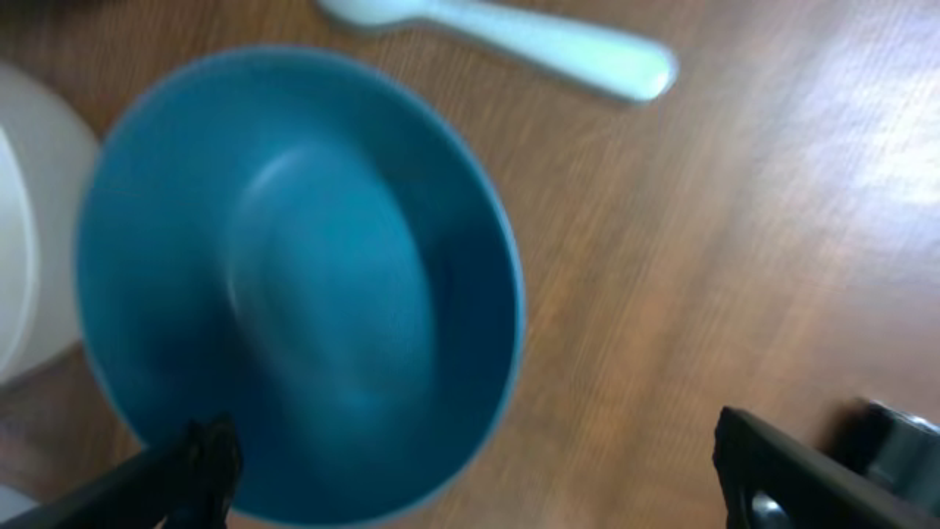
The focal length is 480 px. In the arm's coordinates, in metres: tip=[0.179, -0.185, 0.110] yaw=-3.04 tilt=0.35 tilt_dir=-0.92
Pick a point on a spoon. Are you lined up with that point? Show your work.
Spoon: at (622, 63)
Spot straight below the gripper: (509, 327)
Offset right in the image ≈ 0.039 m
Offset up in the image ≈ 0.100 m
Image right, in the arm's axes = (cos(yaw), sin(yaw)) = (cos(-3.04), sin(-3.04)) = (-0.995, -0.101)
Image up, in the arm's axes = (-sin(yaw), cos(yaw)) = (0.101, -0.995)
Move = offset right × image right + offset up × image up = 0.039 × (-0.995, -0.101) + 0.100 × (0.101, -0.995) = (-0.029, -0.103) m
Goal = tip + move = (0.179, -0.185) + (-0.029, -0.103) = (0.150, -0.288) m
Length of the move = √((-0.029)² + (-0.103)²) = 0.107 m
Lined up (within 0.02 m)? 0.107 ≥ 0.02, so no
